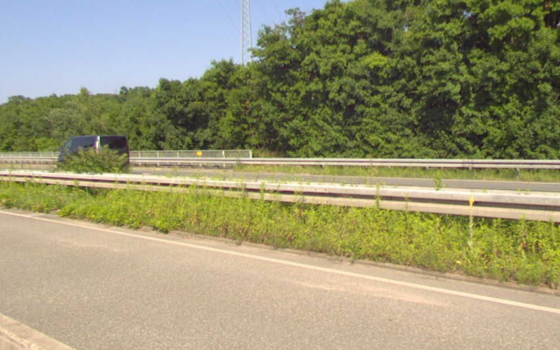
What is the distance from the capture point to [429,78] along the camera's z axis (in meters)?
26.9

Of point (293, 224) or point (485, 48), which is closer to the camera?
point (293, 224)

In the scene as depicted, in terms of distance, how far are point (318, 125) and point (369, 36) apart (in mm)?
5665

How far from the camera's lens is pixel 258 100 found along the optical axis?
36.7m

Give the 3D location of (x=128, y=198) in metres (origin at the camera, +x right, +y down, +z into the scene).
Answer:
(-3.12, 0.45, 12.18)

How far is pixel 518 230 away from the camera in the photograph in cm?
716

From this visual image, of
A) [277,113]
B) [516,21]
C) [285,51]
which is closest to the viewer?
[516,21]

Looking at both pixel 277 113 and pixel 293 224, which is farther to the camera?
pixel 277 113

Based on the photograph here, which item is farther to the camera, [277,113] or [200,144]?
[200,144]

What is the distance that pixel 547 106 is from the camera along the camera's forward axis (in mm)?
22402

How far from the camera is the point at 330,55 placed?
98.0 ft

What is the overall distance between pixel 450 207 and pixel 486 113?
59.3 ft

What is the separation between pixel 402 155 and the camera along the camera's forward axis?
27755 millimetres

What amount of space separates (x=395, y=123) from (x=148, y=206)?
18.9 meters

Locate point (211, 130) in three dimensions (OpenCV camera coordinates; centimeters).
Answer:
(-493, -322, 4207)

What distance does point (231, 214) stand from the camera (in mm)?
9437

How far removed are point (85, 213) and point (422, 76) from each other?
19.2 m

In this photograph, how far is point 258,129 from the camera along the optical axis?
4081 cm

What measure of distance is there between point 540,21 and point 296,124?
14691 millimetres

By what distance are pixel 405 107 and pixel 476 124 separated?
19.4 ft

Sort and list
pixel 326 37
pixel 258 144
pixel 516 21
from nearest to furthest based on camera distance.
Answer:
pixel 516 21 < pixel 326 37 < pixel 258 144

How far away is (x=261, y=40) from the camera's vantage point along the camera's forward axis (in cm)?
3527

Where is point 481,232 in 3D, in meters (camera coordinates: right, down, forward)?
(2.59, 0.71, 7.13)
